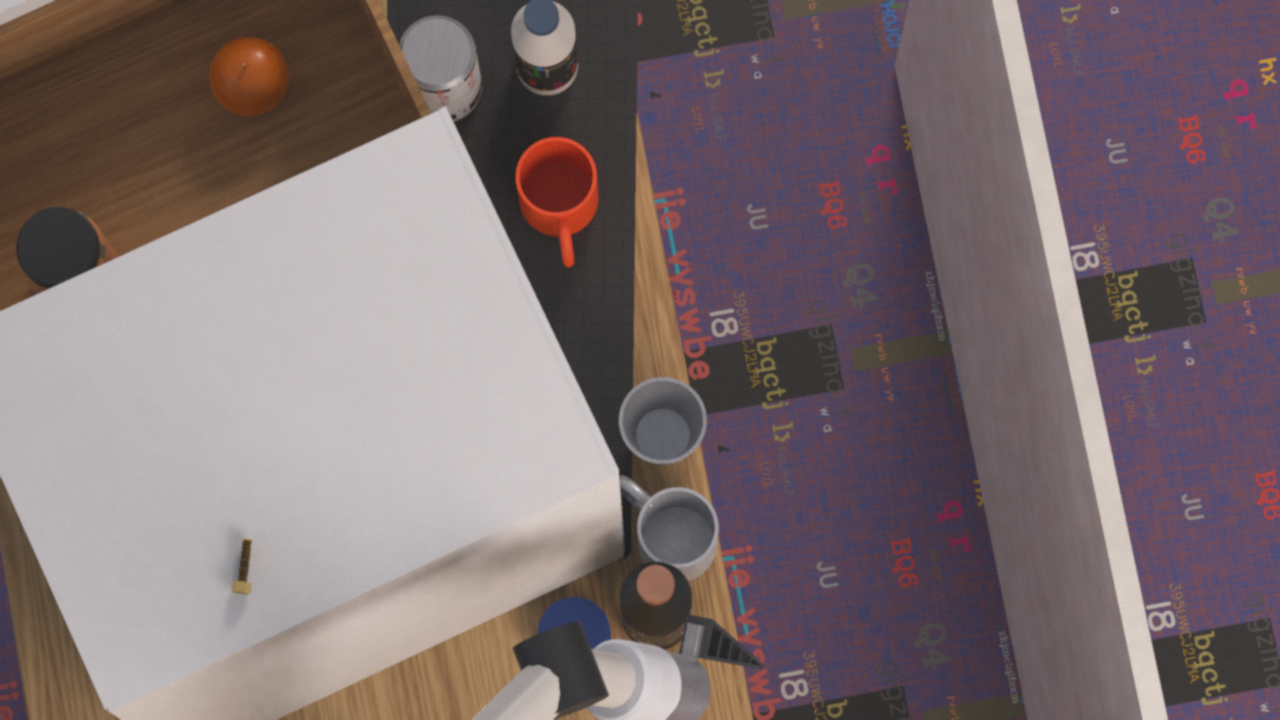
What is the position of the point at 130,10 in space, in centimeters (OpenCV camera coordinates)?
(-40.2, -27.6, 303.8)

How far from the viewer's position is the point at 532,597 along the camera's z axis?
3299mm

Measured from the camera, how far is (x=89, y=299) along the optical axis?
2881 millimetres

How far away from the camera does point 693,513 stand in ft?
10.897

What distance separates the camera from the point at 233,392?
2868 mm

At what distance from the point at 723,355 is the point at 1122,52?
0.541m

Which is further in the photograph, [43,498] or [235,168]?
[235,168]

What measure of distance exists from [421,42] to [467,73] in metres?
0.047

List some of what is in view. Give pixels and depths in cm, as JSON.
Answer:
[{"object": "bottle", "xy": [655, 604], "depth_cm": 309.4}, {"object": "cup", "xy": [662, 420], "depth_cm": 333.6}]

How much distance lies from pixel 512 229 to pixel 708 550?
356 millimetres

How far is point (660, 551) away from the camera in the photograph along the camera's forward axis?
331.6 cm

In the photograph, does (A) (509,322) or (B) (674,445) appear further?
(B) (674,445)

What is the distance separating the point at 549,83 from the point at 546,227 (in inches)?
4.98

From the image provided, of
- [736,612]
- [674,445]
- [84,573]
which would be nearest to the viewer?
[84,573]

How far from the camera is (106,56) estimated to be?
3.072 metres

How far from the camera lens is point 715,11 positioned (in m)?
4.133

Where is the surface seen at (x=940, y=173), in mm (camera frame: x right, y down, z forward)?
(303, -188, 3875)

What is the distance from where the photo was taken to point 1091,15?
412.9 centimetres
